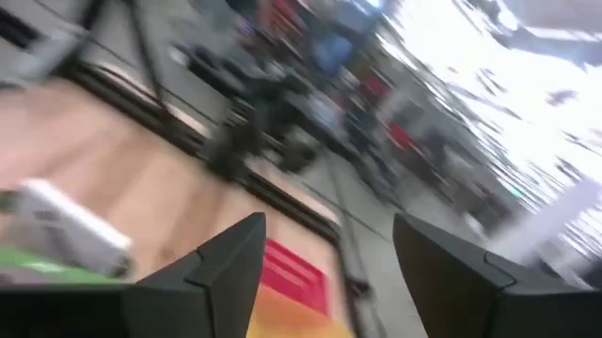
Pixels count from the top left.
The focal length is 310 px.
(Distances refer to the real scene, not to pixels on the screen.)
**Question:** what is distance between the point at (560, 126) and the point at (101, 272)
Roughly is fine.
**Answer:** I get 485 centimeters.

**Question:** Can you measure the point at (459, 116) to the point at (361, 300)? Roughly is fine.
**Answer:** It comes to 415 centimeters.

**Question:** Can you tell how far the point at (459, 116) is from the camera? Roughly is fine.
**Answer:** 417 centimeters, roughly.

